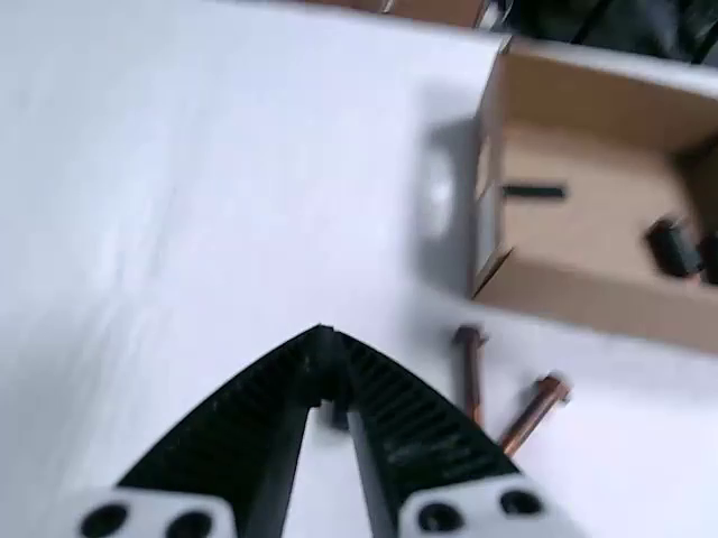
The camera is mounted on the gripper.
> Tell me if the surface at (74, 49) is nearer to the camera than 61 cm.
Yes
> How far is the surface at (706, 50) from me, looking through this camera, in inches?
About 83.7 in
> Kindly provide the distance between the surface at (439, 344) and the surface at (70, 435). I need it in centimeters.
About 20.0 cm
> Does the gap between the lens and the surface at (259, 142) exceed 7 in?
Yes
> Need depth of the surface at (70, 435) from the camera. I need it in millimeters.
About 249 mm
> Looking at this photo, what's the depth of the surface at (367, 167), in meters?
About 0.377 m
